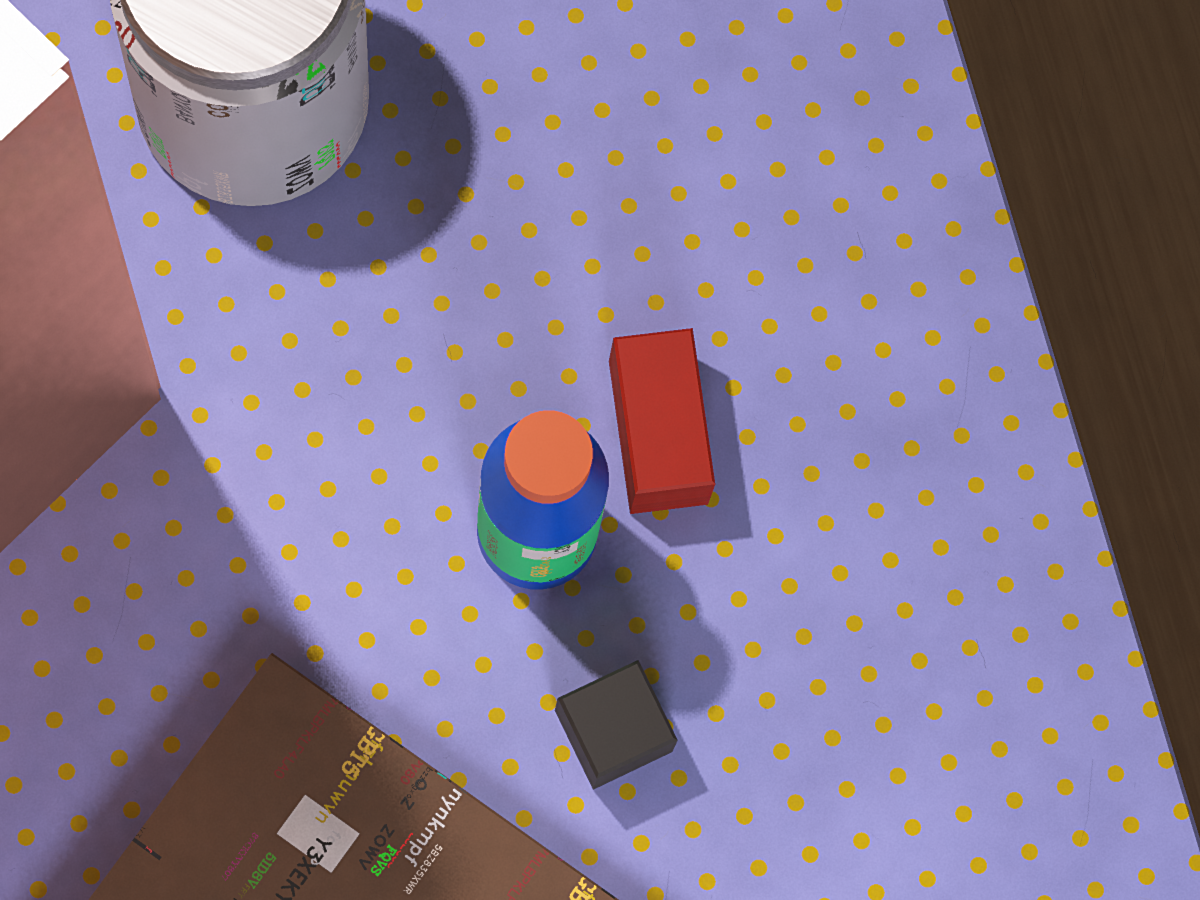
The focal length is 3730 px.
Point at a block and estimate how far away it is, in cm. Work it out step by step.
Position in the image: (661, 421)
Edge pixels: (649, 333), (673, 508)
Size in pixels = sqrt((673 - 649)^2 + (508 - 333)^2) = 177 px
Real size: about 6.7 cm
Distance from the camera = focal length * real size / size in pixels = 3730 * 6.7 / 177 = 141.2 cm
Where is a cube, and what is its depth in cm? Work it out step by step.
Position in the image: (615, 724)
Edge pixels: (594, 680), (636, 768)
Size in pixels = sqrt((636 - 594)^2 + (768 - 680)^2) = 98 px
Real size: about 3.6 cm
Distance from the camera = focal length * real size / size in pixels = 3730 * 3.6 / 98 = 137.0 cm
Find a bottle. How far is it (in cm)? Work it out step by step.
Position in the image: (541, 500)
Edge pixels: (480, 487), (602, 512)
Size in pixels = sqrt((602 - 480)^2 + (512 - 487)^2) = 125 px
Real size: about 4.3 cm
Distance from the camera = focal length * real size / size in pixels = 3730 * 4.3 / 125 = 128.3 cm
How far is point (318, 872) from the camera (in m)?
1.36
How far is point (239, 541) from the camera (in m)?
1.40
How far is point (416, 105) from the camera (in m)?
1.44
